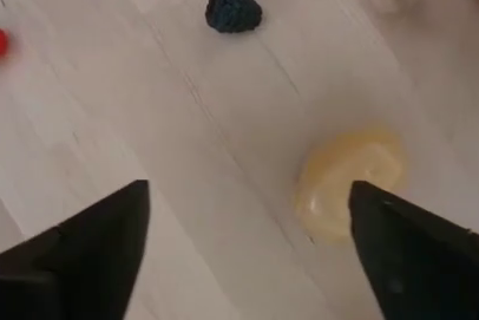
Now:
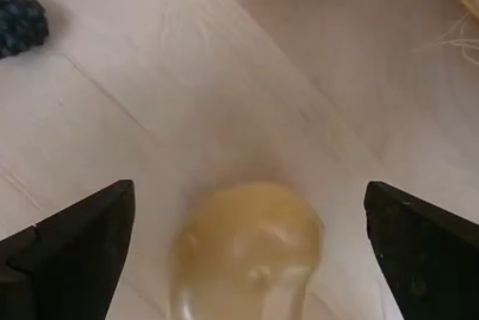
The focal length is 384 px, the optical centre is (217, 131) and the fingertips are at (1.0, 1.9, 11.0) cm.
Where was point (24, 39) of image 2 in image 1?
[247, 25]
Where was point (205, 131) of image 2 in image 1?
[335, 101]
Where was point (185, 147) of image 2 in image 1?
[320, 109]
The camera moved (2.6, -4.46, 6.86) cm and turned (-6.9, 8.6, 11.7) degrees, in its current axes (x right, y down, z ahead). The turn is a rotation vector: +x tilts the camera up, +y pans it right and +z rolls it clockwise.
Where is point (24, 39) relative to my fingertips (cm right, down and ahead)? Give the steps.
In image 1: (247, 25)
Lens distortion: small
With the camera's turn undone = (247, 25) rotated by (6.9, -8.6, -11.7) degrees = (162, -25)
Parallax in x = 162 - 24 = 138 px
Pixels from centre = 162 - 217 = -55 px
Depth = (focal length * move right - pixels from centre * move ahead) / parallax = (384 * 2.6 - (-55) * 6.86) / 138 = (998.4 - (-377.3)) / 138 = 1375.7 / 138 = 10.0 cm
Right of the camera = (x - centre x) * depth / focal length = (24 - 217) * 10.0 / 384 = -5.0 cm
Down from the camera = (y - centre y) * depth / focal length = (39 - 131) * 10.0 / 384 = -2.4 cm
From the fingertips = (right, down, depth) - fingertips = (-5.0, -2.4, 10.0) - (1.0, 1.9, 11.0) = (-6.0, -4.3, -1.0) cm
Between the fingers? no
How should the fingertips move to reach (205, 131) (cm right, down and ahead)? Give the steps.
In image 1: (335, 101)
Lens distortion: small
With the camera's turn undone = (335, 101) rotated by (6.9, -8.6, -11.7) degrees = (263, 38)
Parallax in y = 38 - 131 = -93 px
Pixels from centre = 38 - 131 = -93 px
Depth = (focal length * move down - pixels from centre * move ahead) / parallax = (384 * (-4.46) - (-93) * 6.86) / (-93) = (-1712.64 - (-637.98)) / (-93) = -1074.66 / (-93) = 11.6 cm
Right of the camera = (x - centre x) * depth / focal length = (205 - 217) * 11.6 / 384 = -0.4 cm
Down from the camera = (y - centre y) * depth / focal length = (131 - 131) * 11.6 / 384 = 0.0 cm
From the fingertips = (right, down, depth) - fingertips = (-0.4, 0.0, 11.6) - (1.0, 1.9, 11.0) = (-1.4, -1.9, 0.6) cm
Between the fingers? maybe
